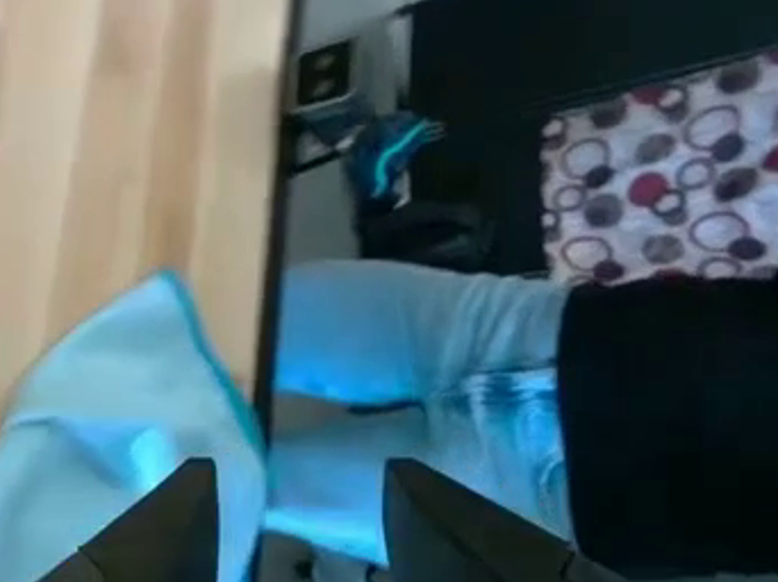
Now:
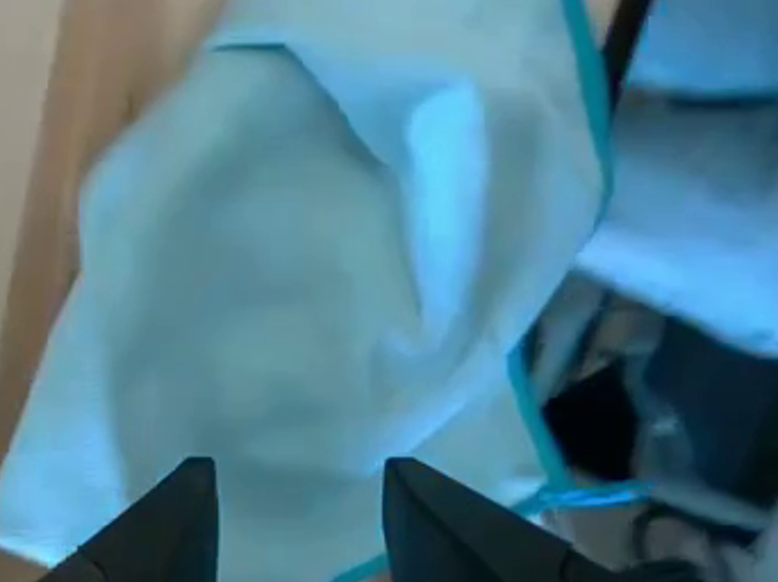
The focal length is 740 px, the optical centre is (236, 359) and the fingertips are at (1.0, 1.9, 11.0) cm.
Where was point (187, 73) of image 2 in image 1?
out of view
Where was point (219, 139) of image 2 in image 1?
[19, 478]
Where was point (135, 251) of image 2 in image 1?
out of view
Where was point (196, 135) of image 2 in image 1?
[4, 477]
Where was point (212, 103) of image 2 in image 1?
[13, 458]
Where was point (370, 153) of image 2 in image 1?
[112, 474]
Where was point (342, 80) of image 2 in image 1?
[89, 434]
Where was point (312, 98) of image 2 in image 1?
[73, 447]
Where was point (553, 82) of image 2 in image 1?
[218, 418]
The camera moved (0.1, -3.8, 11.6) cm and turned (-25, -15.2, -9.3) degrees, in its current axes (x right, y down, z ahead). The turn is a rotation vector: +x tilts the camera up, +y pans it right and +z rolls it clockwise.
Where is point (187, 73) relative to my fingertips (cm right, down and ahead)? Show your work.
In image 1: out of view, so can't triangulate
Depth by eye ≈ 16.1 cm
Right of the camera = (x − centre x) × depth / focal length = (187 − 236) × 16.1 / 740 = -1.1 cm
Down from the camera = (y − centre y) × depth / focal length = (73 − 359) × 16.1 / 740 = -6.2 cm
Offset = (right, down, depth) − fingertips = (-1.1, -6.2, 16.1) − (1.0, 1.9, 11.0) = (-2.1, -8.1, 5.1) cm
Between the fingers? no
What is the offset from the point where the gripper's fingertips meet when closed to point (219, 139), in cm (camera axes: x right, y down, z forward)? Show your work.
In image 1: (19, 478)
Lens distortion: small, but the point shifts too little to triangulate reliably
Depth by eye ≈ 16.0 cm
Right of the camera = (x − centre x) × depth / focal length = (219 − 236) × 16.0 / 740 = -0.4 cm
Down from the camera = (y − centre y) × depth / focal length = (139 − 359) × 16.0 / 740 = -4.8 cm
Offset = (right, down, depth) − fingertips = (-0.4, -4.8, 16.0) − (1.0, 1.9, 11.0) = (-1.4, -6.7, 5.0) cm
Between the fingers? no
